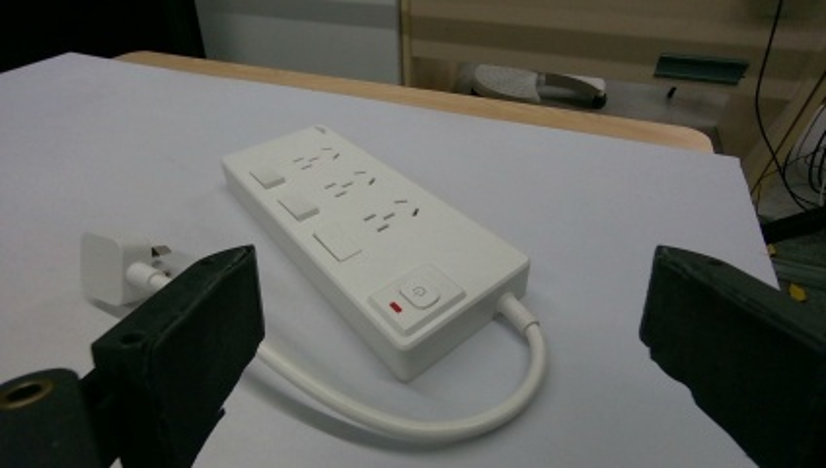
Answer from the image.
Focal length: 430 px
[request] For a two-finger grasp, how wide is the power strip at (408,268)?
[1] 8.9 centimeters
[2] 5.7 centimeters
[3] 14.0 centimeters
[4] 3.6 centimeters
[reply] [1]
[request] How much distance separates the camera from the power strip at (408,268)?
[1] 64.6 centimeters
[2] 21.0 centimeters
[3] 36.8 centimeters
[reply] [2]
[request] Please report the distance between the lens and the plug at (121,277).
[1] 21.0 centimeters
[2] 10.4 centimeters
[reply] [1]
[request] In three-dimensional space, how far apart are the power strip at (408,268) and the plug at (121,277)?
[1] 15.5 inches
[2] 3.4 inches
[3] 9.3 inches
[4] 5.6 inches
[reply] [4]
